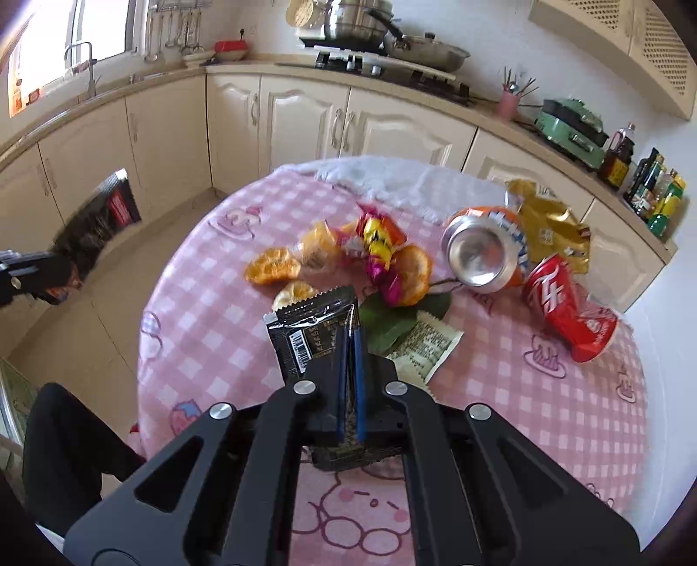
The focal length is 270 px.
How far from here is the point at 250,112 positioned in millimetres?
944

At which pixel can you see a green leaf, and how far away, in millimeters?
(392,322), 180 millimeters

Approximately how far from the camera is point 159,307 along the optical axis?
15.5cm

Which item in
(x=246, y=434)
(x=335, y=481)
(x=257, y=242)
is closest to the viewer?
(x=246, y=434)

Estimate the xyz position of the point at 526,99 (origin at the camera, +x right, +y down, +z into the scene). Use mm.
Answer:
(768, -740, 812)

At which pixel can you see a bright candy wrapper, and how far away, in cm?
(379,244), 17.6 cm

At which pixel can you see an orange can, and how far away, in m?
(484, 253), 0.188 m

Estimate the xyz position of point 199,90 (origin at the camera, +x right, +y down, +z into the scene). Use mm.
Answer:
(-729, -862, 938)

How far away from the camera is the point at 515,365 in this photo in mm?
172

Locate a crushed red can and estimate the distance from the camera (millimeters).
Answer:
[566,309], 170 millimeters

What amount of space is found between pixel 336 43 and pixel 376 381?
3.857 feet

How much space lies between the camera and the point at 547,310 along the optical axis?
7.03 inches

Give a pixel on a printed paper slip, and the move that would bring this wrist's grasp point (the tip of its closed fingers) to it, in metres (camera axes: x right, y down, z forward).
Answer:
[425, 348], offset (0.048, 0.016, 0.036)

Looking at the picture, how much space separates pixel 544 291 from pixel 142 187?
143.5 cm

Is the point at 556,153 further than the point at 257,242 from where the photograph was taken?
Yes

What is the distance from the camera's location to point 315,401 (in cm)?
7.5

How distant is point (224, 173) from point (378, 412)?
147.5 centimetres

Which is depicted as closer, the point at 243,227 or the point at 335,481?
the point at 335,481

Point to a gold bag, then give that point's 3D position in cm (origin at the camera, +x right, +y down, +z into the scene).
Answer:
[549,227], at (24.6, -5.1, 26.3)

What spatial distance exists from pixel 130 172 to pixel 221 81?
1.912 feet

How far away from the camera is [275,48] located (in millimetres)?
1222

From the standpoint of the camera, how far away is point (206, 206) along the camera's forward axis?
1.37 meters

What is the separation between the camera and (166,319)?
15.1 cm
